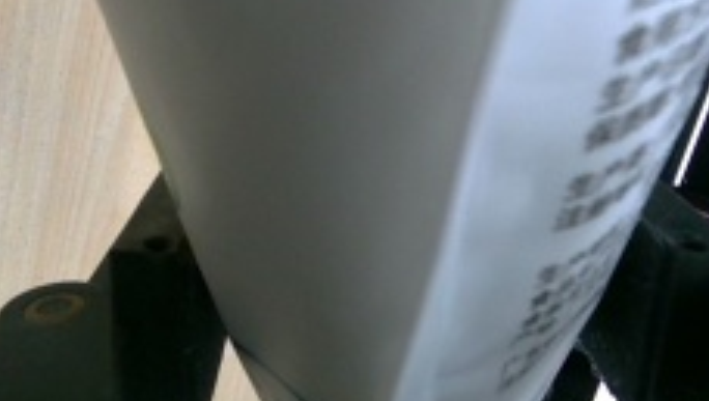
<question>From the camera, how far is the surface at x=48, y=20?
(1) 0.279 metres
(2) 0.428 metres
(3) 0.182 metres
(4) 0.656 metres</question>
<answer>3</answer>
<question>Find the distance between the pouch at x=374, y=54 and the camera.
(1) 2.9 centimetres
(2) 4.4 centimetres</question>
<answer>2</answer>
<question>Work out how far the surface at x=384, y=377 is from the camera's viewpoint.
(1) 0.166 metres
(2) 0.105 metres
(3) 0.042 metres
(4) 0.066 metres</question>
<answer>4</answer>
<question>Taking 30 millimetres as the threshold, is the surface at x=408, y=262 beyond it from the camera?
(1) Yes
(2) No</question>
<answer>1</answer>
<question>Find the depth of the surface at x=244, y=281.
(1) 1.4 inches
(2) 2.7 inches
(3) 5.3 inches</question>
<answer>2</answer>
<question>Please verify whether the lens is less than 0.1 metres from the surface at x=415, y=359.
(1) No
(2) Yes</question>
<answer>2</answer>
